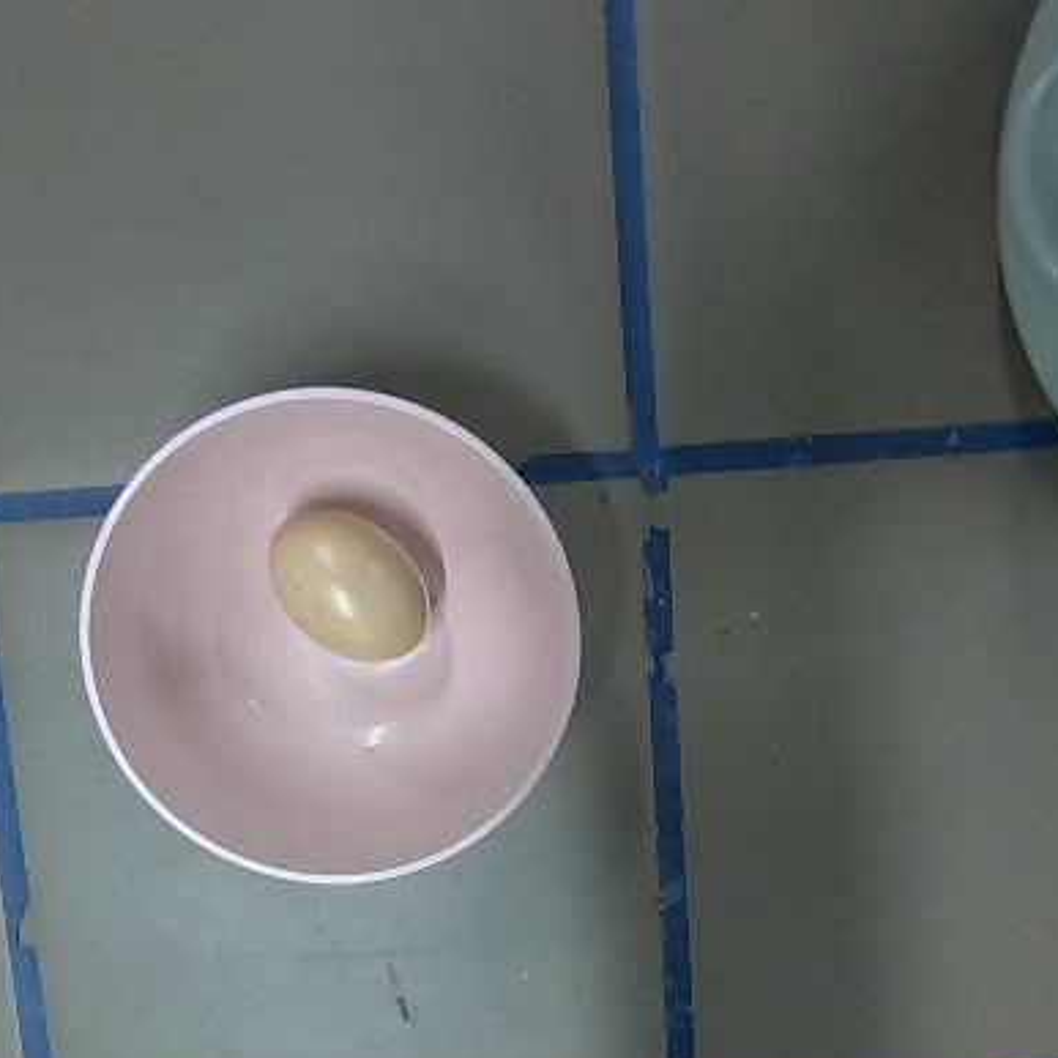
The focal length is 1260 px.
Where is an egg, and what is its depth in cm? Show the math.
Location: (351, 586)
Endpoints: (285, 523), (411, 649)
Apparent size = sqrt((411 - 285)^2 + (649 - 523)^2) = 178 px
Real size ≈ 5.7 cm
Depth = focal length * real size / apparent size = 1260 * 5.7 / 178 = 40.3 cm
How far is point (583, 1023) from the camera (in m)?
0.472
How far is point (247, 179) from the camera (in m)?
0.420
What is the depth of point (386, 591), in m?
0.402
